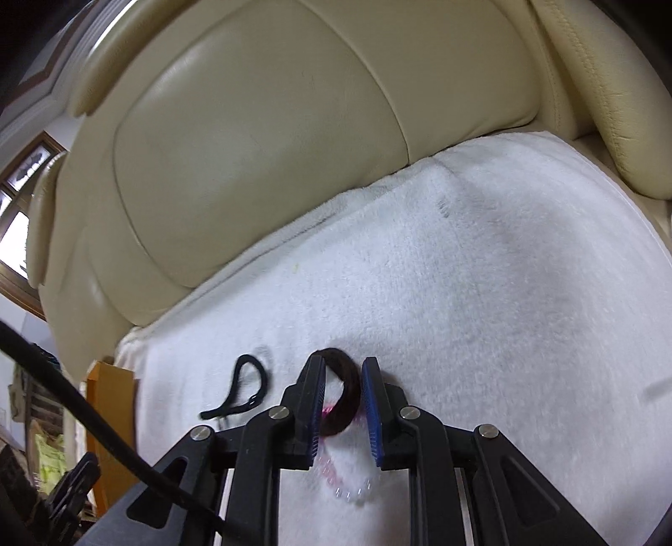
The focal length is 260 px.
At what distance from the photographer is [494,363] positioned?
0.346 feet

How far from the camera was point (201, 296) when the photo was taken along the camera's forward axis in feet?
0.838

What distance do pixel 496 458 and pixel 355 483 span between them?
8.3 centimetres

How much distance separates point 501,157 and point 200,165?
0.854 feet

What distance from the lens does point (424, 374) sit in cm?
12.0

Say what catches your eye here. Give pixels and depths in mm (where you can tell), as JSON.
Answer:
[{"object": "dark hair tie", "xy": [345, 393]}, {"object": "white towel", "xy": [483, 294], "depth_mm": 122}]

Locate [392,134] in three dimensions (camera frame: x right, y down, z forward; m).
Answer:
(0.044, -0.134, 0.181)

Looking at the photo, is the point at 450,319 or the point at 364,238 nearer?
the point at 450,319

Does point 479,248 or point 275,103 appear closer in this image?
point 479,248

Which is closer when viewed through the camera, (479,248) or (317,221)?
(479,248)

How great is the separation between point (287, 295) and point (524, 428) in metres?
0.173

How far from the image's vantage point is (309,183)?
20.3 cm

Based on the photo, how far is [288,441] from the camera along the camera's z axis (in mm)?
71

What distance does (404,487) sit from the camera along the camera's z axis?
0.097 m

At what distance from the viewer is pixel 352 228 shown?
0.189 metres

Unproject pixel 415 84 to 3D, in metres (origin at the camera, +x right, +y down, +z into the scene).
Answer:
(0.062, -0.175, 0.154)

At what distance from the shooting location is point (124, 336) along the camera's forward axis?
37.5 centimetres

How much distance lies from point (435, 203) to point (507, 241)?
0.191 ft
